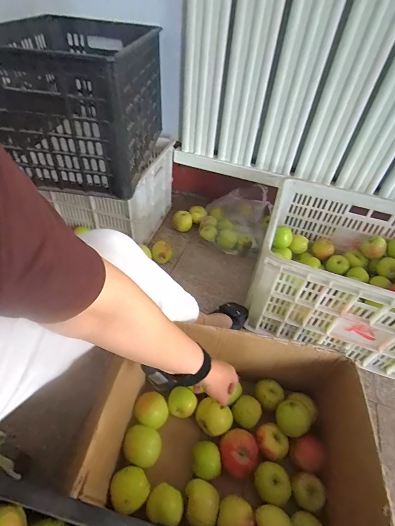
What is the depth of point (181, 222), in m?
1.02
